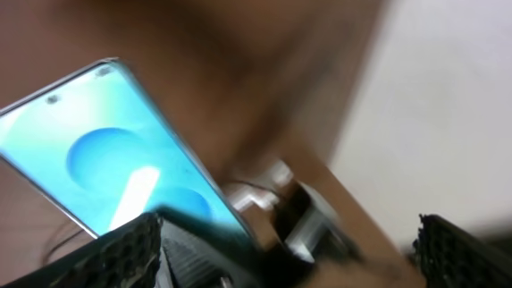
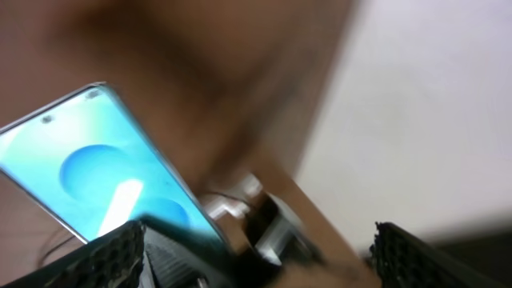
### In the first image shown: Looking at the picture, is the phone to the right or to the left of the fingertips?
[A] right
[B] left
[B] left

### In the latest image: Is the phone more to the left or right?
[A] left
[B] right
[A] left

